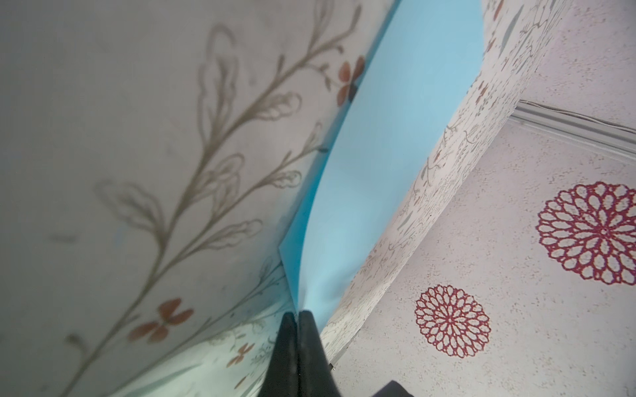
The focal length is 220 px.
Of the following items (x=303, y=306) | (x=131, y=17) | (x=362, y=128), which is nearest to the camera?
(x=131, y=17)

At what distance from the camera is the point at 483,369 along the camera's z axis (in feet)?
1.862

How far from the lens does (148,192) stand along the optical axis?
0.124 ft

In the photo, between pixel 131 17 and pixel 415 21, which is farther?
pixel 415 21

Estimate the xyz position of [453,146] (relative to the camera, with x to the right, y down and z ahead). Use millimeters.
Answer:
(152, -46, 218)

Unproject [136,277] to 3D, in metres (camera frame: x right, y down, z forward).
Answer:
(-0.032, 0.015, 0.044)

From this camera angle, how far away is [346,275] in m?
0.132

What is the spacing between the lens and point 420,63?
79 mm

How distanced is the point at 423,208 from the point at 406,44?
0.271 meters

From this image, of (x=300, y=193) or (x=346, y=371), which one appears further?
(x=346, y=371)

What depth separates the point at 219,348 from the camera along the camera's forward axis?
0.086 m

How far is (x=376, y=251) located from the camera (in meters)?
0.215

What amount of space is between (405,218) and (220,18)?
0.794ft

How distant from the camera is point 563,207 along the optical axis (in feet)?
1.749

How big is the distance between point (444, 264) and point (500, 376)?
26.3 cm

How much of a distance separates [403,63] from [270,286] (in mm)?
88

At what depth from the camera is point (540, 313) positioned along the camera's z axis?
0.530m
